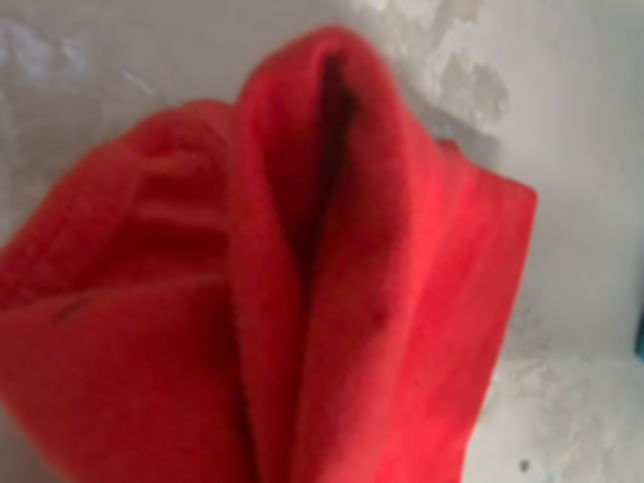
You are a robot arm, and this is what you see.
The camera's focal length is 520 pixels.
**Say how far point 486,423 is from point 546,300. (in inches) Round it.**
3

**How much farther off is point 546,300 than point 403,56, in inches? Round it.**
5

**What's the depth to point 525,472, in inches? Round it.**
15

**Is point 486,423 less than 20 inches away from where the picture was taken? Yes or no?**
Yes.

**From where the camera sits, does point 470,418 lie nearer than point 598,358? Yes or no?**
Yes.

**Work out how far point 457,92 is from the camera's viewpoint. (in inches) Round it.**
10

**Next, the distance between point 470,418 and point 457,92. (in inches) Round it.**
6

